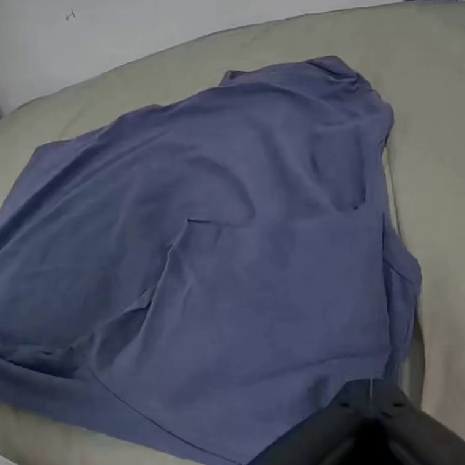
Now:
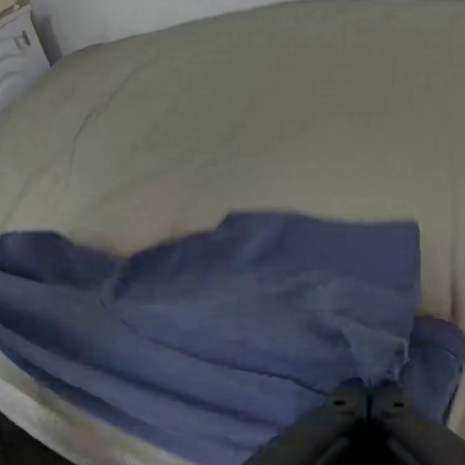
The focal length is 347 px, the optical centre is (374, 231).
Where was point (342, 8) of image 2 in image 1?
[269, 31]
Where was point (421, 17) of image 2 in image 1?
[347, 27]
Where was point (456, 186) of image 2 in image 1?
[395, 174]
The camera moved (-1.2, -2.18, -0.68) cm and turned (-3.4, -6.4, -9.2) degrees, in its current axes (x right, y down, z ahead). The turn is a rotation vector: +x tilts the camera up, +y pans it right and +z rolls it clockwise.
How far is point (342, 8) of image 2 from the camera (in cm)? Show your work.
In image 1: (269, 31)
Lens distortion: too large to triangulate
Depth ≈ 78.9 cm
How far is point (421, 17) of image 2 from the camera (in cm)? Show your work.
In image 1: (347, 27)
Lens distortion: too large to triangulate
Depth ≈ 67.3 cm
